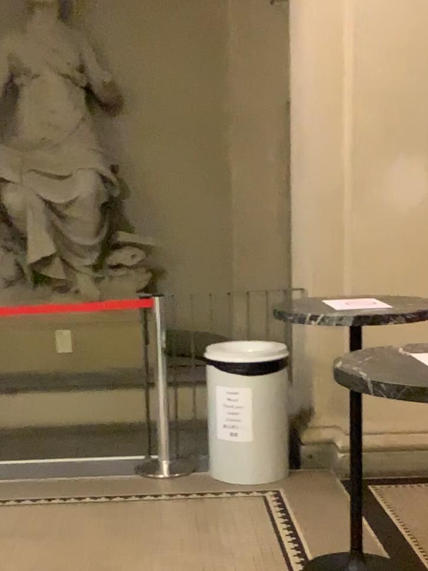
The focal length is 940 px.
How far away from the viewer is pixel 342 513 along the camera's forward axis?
4.49 m

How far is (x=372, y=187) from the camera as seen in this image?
5079 millimetres

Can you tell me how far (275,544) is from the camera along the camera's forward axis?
4.12 meters

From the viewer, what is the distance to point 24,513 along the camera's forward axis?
4618mm

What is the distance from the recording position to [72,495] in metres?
4.86

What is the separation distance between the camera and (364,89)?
16.4 ft

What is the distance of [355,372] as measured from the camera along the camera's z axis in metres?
2.27
